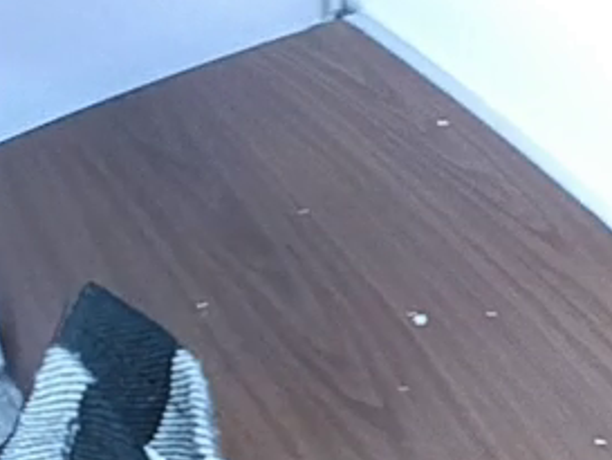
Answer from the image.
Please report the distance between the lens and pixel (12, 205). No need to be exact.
58 cm
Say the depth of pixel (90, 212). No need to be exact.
57 cm
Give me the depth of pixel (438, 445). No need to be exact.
42 cm
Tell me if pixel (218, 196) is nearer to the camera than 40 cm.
No
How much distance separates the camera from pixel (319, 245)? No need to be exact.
53 cm
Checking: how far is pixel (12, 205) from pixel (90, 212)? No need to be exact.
7 cm
